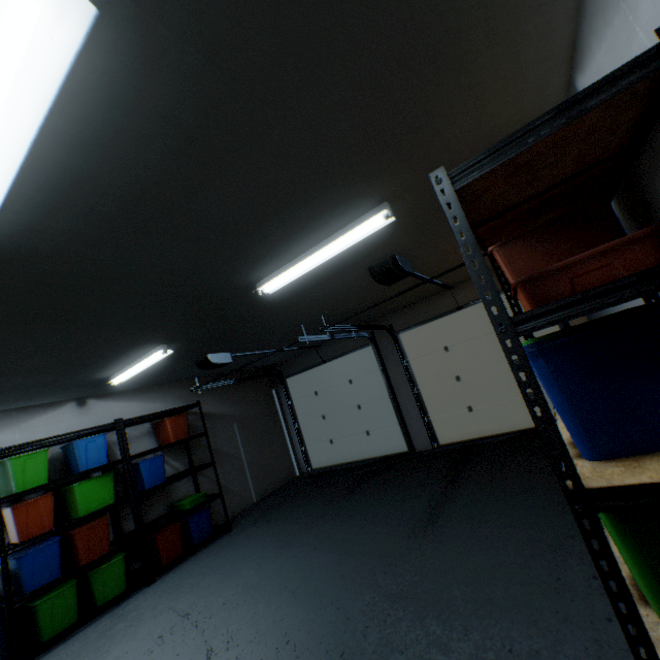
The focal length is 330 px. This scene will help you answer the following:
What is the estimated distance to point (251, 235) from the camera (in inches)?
76.4

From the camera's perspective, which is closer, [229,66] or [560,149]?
[229,66]

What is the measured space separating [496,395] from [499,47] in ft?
16.0

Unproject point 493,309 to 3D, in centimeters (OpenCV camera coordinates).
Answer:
(256, -31, 516)

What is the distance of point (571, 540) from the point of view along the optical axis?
226 cm

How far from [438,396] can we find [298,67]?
5.37 meters

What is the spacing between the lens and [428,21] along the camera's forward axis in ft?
3.44

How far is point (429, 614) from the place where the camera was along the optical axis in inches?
79.9

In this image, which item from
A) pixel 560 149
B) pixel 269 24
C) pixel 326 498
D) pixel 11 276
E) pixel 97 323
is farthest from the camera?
pixel 326 498

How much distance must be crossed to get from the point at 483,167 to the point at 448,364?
4.97 metres

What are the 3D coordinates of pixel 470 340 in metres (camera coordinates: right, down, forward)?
(2.28, 0.18, 5.35)

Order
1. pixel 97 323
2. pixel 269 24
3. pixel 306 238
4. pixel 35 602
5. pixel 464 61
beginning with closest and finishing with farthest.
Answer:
pixel 269 24 < pixel 464 61 < pixel 306 238 < pixel 97 323 < pixel 35 602

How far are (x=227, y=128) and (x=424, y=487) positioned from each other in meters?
4.25

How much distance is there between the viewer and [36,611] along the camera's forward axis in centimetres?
317

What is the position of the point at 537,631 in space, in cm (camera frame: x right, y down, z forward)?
(106, 153, 168)

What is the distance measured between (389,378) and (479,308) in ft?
6.48

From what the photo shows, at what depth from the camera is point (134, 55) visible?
88 centimetres

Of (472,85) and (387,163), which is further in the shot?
(387,163)

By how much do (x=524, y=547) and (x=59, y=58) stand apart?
338cm

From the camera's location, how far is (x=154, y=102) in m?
1.02

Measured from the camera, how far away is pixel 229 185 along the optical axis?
1.48m

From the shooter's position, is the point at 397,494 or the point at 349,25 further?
the point at 397,494

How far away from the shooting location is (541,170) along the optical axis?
1179 millimetres
